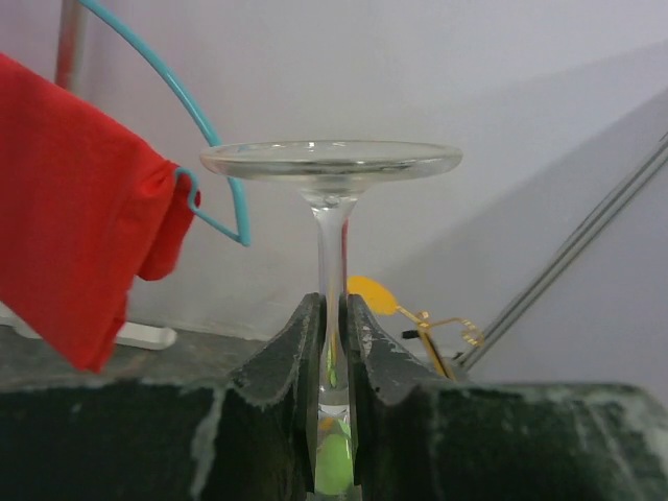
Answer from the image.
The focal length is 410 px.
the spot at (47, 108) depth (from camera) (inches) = 12.4
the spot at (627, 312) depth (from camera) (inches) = 31.4
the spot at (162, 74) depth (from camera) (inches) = 11.7
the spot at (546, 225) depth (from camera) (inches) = 33.3
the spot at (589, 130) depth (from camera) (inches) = 28.2
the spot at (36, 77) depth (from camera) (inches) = 12.5
